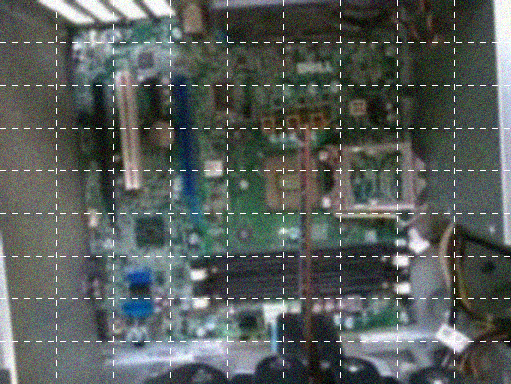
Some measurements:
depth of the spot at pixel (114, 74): 0.368 m.
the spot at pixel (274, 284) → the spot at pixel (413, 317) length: 0.116 m.
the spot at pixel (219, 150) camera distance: 0.371 m.
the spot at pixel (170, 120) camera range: 0.368 m.
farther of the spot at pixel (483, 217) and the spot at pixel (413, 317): The spot at pixel (413, 317).
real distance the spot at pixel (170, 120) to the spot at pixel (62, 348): 0.175 m.
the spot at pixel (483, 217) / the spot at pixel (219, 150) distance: 0.195 m.
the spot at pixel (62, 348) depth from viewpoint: 0.333 m.
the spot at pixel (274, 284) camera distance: 0.374 m.
